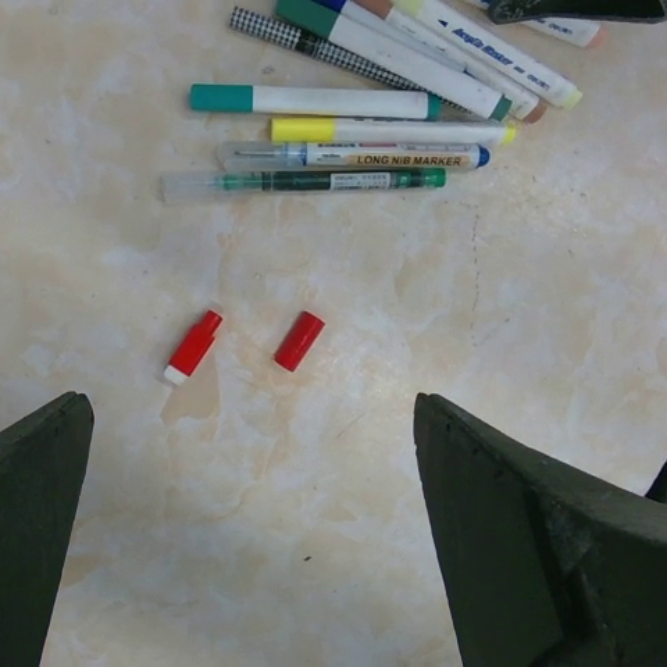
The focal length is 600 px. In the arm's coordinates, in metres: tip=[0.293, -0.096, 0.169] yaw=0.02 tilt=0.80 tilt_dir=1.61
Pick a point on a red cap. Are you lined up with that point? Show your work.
Red cap: pixel (307, 327)
Spot straight below the gripper: (256, 350)
Error right in the picture ≈ 0.025 m
Error up in the picture ≈ 0.012 m
Picture right, in the arm's axes = (cos(yaw), sin(yaw)) = (cos(0.02), sin(0.02)) = (1.000, 0.020)
Picture up, in the arm's axes = (-sin(yaw), cos(yaw)) = (-0.020, 1.000)
Move = error right × picture right + error up × picture up = 0.025 × (1.000, 0.020) + 0.012 × (-0.020, 1.000) = (0.025, 0.013) m
New position = tip + move = (0.293, -0.096) + (0.025, 0.013) = (0.318, -0.083) m
Distance to move = √(0.025² + 0.013²) = 0.028 m
Lined up (within 0.02 m)? 0.028 ≥ 0.02, so no
